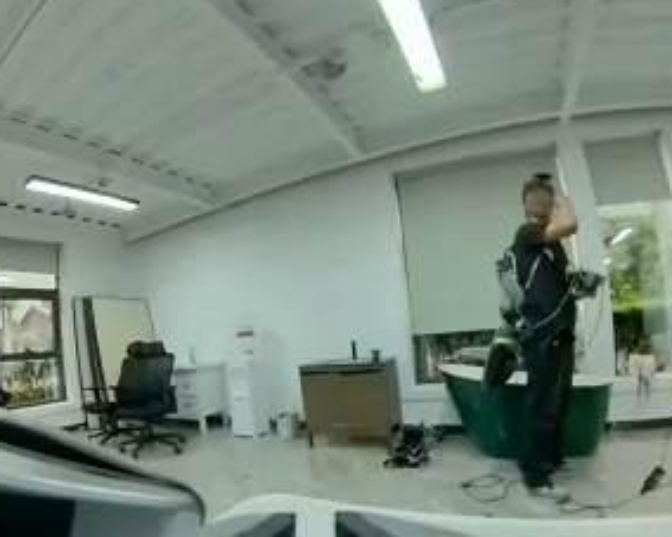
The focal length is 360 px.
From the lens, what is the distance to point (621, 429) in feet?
7.483

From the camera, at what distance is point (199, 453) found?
9.095 ft

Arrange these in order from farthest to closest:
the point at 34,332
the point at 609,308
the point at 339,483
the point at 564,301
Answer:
the point at 34,332
the point at 609,308
the point at 339,483
the point at 564,301

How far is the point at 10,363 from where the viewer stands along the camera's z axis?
333.1 cm

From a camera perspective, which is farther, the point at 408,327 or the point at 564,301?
the point at 408,327

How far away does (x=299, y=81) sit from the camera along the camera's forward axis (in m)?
2.385

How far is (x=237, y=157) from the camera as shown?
138.35 inches

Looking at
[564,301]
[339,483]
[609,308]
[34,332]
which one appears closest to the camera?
[564,301]

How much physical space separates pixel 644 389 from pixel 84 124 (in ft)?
16.254

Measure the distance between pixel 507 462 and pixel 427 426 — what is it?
27.99 inches

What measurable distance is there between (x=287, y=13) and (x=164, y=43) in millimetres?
764

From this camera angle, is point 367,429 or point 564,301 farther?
point 367,429

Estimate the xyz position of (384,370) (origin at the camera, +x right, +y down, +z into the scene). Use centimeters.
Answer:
(39.3, 79.9, 274.1)

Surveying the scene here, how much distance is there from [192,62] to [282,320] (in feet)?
8.251

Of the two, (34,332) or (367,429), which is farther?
(34,332)

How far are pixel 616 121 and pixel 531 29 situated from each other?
130.2 cm

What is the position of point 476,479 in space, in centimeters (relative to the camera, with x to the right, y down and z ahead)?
(89.6, 126.5, 188.9)

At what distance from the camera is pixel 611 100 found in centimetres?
253.7

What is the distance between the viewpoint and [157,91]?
2368 mm

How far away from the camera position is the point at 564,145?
2.877m

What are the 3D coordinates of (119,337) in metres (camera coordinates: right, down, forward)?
(-2.846, 0.823, 4.160)

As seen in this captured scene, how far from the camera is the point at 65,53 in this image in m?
1.771

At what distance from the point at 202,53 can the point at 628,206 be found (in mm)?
3478
